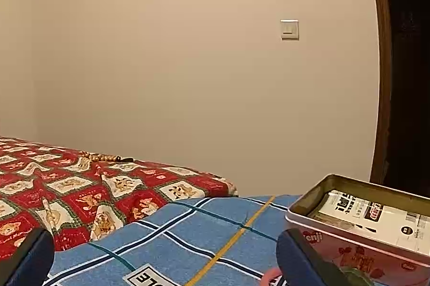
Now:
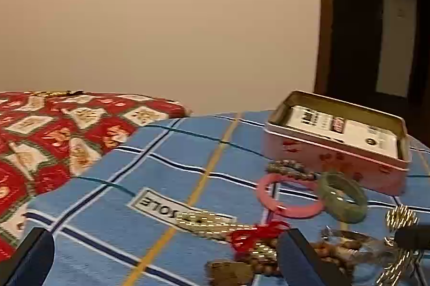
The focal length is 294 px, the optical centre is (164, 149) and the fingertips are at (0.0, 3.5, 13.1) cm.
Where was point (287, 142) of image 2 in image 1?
[308, 232]
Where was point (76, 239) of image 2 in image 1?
out of view
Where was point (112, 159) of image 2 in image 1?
[127, 232]
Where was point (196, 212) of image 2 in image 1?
out of view
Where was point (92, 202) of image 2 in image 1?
[90, 268]
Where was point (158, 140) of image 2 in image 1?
[178, 219]
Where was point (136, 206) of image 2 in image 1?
[131, 281]
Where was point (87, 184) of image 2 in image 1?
[93, 252]
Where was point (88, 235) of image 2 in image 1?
out of view
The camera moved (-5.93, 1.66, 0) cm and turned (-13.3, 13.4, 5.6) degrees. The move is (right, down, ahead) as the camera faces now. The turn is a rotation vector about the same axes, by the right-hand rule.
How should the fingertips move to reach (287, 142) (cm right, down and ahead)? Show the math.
In image 1: (308, 232)
Lens distortion: too large to triangulate
Depth ≈ 34.3 cm
Right of the camera ≈ 15.4 cm
Down from the camera ≈ -0.9 cm
From the fingertips = (right, down, depth) − fingertips = (15.4, -0.9, 34.3) − (0.0, 3.5, 13.1) = (15.4, -4.4, 21.2) cm
Is that point where the fingertips would close? no
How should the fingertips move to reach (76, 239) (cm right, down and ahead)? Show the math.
In image 1: out of view, so can't triangulate
Depth ≈ 22.2 cm
Right of the camera ≈ -7.1 cm
Down from the camera ≈ 7.3 cm
From the fingertips = (right, down, depth) − fingertips = (-7.1, 7.3, 22.2) − (0.0, 3.5, 13.1) = (-7.1, 3.8, 9.1) cm
Is that point where the fingertips would close? no
